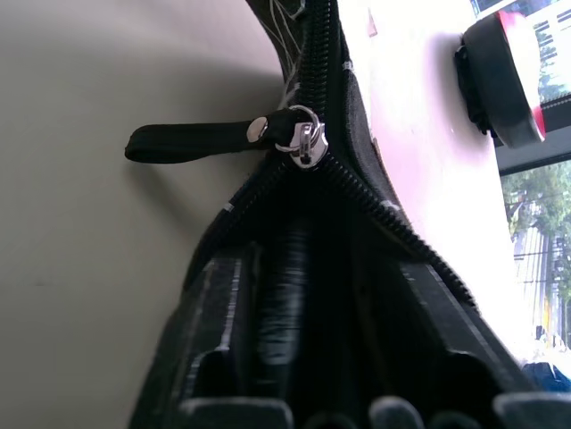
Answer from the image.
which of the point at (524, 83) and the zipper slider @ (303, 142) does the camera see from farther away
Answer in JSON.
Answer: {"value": "point at (524, 83)"}
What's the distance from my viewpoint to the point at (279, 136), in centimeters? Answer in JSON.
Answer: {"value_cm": 8.5}
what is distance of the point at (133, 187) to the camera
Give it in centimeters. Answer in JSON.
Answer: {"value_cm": 12.0}
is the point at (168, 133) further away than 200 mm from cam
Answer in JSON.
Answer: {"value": false}
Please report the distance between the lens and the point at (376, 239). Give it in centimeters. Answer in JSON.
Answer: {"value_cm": 7.9}
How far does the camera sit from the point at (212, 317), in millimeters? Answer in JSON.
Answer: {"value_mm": 62}
